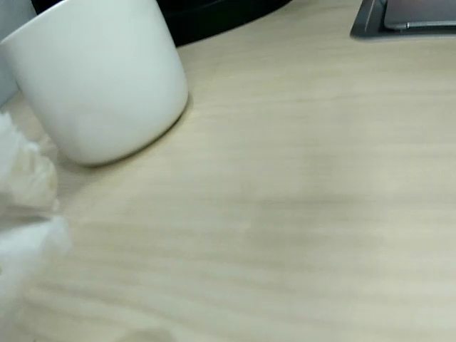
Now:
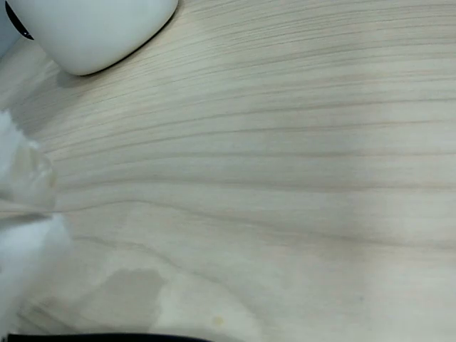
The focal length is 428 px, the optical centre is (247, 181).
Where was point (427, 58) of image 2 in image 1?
[434, 222]
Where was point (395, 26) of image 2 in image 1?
[408, 176]
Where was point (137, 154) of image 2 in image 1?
[129, 279]
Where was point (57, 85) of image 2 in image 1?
[58, 163]
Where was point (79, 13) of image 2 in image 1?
[82, 103]
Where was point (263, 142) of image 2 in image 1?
[254, 299]
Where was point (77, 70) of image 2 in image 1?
[78, 158]
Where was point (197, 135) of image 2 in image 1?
[190, 275]
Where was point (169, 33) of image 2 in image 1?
[174, 136]
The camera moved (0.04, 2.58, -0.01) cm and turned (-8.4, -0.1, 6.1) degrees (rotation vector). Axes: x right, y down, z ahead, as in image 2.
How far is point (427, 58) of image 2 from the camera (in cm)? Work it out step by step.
Match in image 1: (434, 222)
Lens distortion: too large to triangulate
Depth ≈ 10.8 cm
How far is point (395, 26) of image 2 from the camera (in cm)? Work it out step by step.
Match in image 1: (408, 176)
Lens distortion: too large to triangulate
Depth ≈ 12.3 cm
